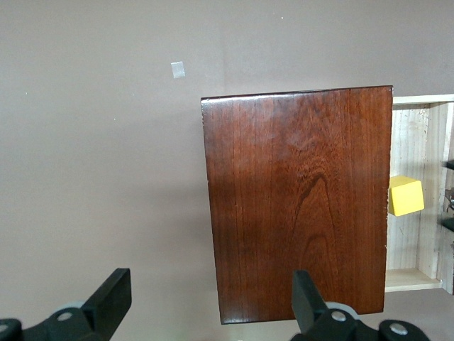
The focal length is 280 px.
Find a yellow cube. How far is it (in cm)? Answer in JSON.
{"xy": [406, 190], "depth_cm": 43.0}
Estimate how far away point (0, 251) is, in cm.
61.8
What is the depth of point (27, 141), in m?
0.575
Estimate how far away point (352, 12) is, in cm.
53.7
